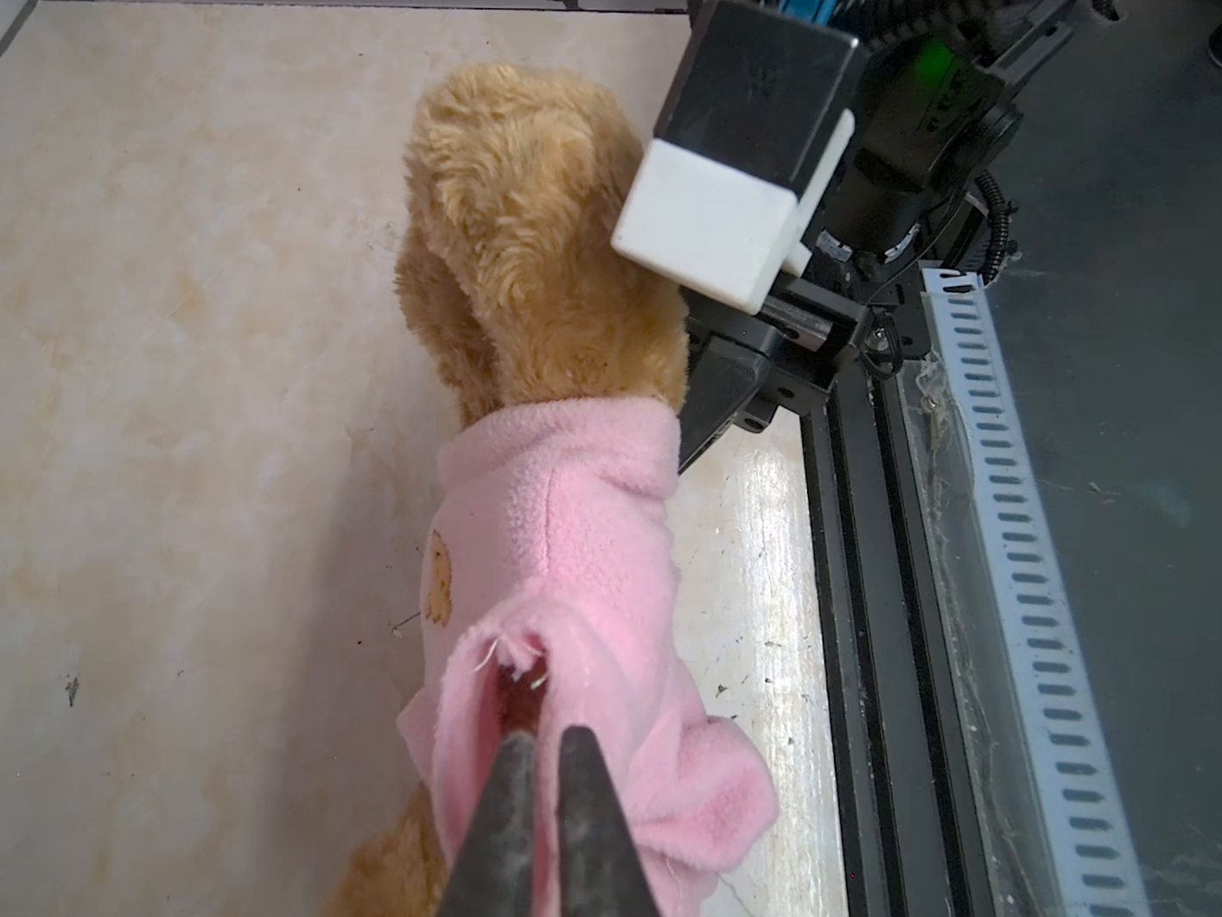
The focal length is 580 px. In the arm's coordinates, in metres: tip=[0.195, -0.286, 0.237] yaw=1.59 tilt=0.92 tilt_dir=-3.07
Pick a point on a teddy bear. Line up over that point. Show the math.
Teddy bear: pixel (545, 323)
Where the gripper would land: (566, 748)
Offset right in the image ≈ 0.002 m
Offset up in the image ≈ 0.089 m
Image right, in the arm's axes = (cos(yaw), sin(yaw)) = (cos(1.59), sin(1.59)) = (-0.019, 1.000)
Image up, in the arm's axes = (-sin(yaw), cos(yaw)) = (-1.000, -0.019)
Move = offset right * image right + offset up * image up = 0.002 * (-0.019, 1.000) + 0.089 * (-1.000, -0.019) = (-0.089, 0.000) m
Target = tip + move = (0.195, -0.286) + (-0.089, 0.000) = (0.106, -0.286) m
Distance to move = sqrt((-0.089)^2 + 0.000^2) = 0.089 m
Already lined up (within 0.02 m)? 0.089 >= 0.02, so no
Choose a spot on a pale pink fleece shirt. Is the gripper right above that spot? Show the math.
Pale pink fleece shirt: pixel (557, 478)
Where the gripper would land: (566, 748)
Offset right in the image ≈ 0.004 m
Offset up in the image ≈ 0.055 m
Image right, in the arm's axes = (cos(yaw), sin(yaw)) = (cos(1.59), sin(1.59)) = (-0.019, 1.000)
Image up, in the arm's axes = (-sin(yaw), cos(yaw)) = (-1.000, -0.019)
Move = offset right * image right + offset up * image up = 0.004 * (-0.019, 1.000) + 0.055 * (-1.000, -0.019) = (-0.055, 0.003) m
Target = tip + move = (0.195, -0.286) + (-0.055, 0.003) = (0.140, -0.283) m
Distance to move = sqrt((-0.055)^2 + 0.003^2) = 0.055 m
Lined up (within 0.02 m)? 0.055 >= 0.02, so no
